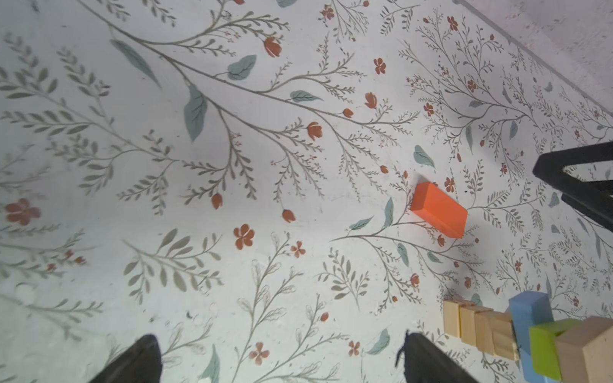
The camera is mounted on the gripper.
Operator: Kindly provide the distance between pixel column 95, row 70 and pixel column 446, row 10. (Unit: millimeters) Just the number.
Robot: 384
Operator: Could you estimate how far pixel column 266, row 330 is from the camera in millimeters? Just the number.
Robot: 185
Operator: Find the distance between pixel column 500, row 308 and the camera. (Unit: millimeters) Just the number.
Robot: 311
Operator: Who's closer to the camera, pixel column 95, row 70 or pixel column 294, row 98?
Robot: pixel column 95, row 70
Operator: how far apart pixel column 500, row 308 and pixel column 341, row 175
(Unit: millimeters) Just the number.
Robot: 249
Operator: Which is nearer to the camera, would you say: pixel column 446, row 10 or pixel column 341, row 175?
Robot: pixel column 341, row 175
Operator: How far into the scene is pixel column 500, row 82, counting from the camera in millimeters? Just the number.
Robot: 376
